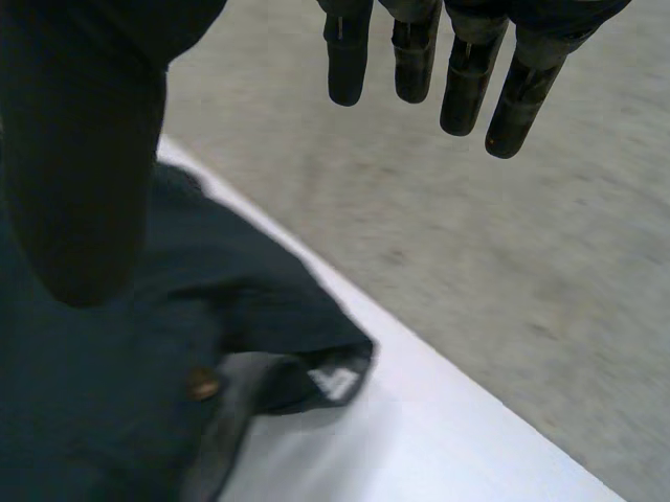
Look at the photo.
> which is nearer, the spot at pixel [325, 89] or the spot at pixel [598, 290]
the spot at pixel [598, 290]
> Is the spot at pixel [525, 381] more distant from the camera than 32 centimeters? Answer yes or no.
yes
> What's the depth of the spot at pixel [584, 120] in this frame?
47.3 centimeters
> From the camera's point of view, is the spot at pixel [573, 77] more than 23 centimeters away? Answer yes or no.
yes
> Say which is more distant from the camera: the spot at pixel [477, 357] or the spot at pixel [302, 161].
the spot at pixel [302, 161]
